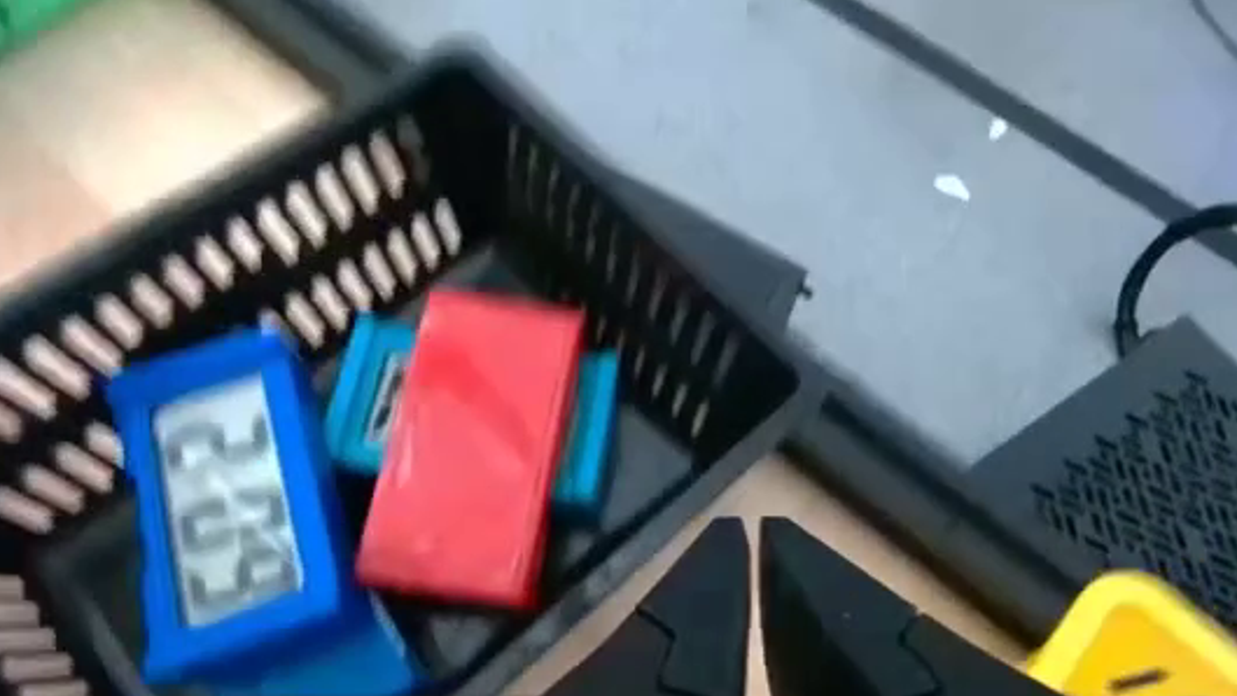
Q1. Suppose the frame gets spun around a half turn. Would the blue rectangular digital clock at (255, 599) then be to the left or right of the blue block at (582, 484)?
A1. right

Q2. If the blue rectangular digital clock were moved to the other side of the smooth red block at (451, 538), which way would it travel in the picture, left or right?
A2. right

